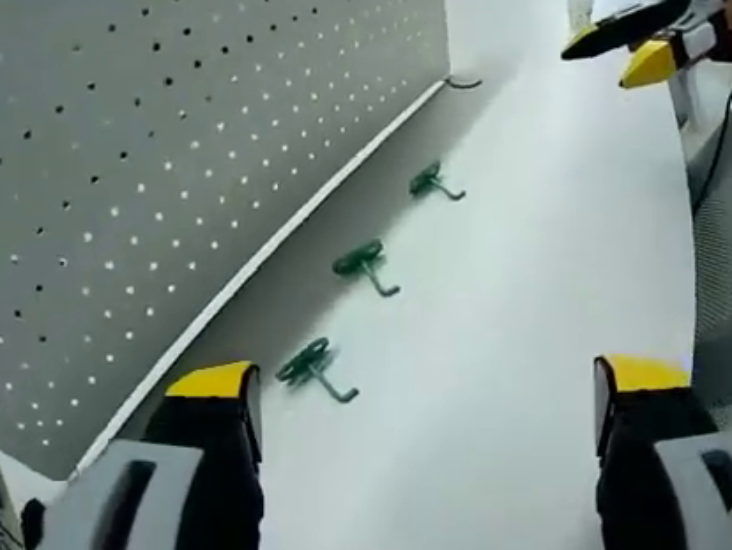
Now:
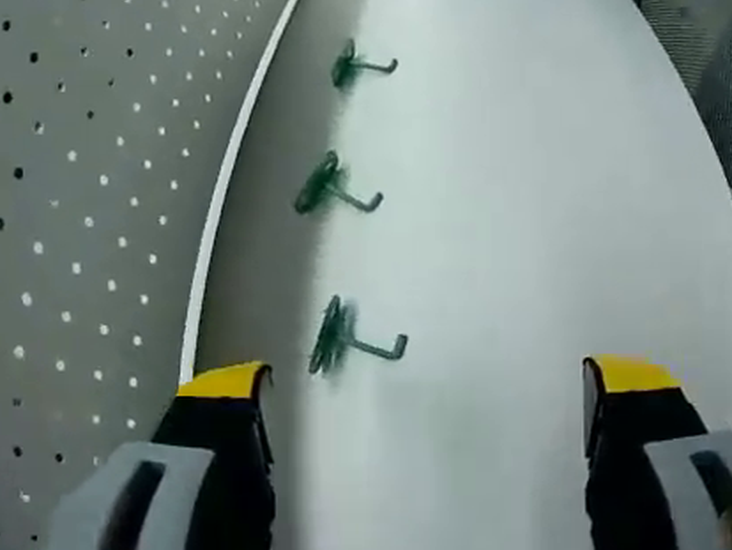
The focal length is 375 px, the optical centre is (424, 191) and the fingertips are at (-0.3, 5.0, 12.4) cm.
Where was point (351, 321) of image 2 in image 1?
[327, 362]
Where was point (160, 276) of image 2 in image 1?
[191, 281]
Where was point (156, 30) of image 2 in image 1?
[271, 101]
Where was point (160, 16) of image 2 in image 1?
[281, 90]
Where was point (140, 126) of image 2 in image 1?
[229, 169]
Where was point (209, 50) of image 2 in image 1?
[311, 133]
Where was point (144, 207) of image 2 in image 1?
[204, 228]
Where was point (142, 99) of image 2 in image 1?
[238, 150]
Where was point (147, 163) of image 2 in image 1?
[221, 199]
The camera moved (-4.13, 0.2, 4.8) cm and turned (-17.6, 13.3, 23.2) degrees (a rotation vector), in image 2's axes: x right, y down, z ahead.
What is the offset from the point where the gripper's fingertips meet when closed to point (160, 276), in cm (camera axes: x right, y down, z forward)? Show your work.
Match in image 1: (191, 281)
Lens distortion: too large to triangulate
Depth ≈ 18.5 cm
Right of the camera ≈ -16.3 cm
Down from the camera ≈ 5.3 cm
Offset = (right, down, depth) - fingertips = (-16.3, 5.3, 18.5) - (-0.3, 5.0, 12.4) = (-16.0, 0.3, 6.1) cm
Between the fingers? no
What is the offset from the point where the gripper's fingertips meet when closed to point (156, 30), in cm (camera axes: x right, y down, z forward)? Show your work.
Match in image 1: (271, 101)
Lens distortion: too large to triangulate
Depth ≈ 18.5 cm
Right of the camera ≈ -17.8 cm
Down from the camera ≈ -10.7 cm
Offset = (right, down, depth) - fingertips = (-17.8, -10.7, 18.5) - (-0.3, 5.0, 12.4) = (-17.5, -15.7, 6.1) cm
Between the fingers? no
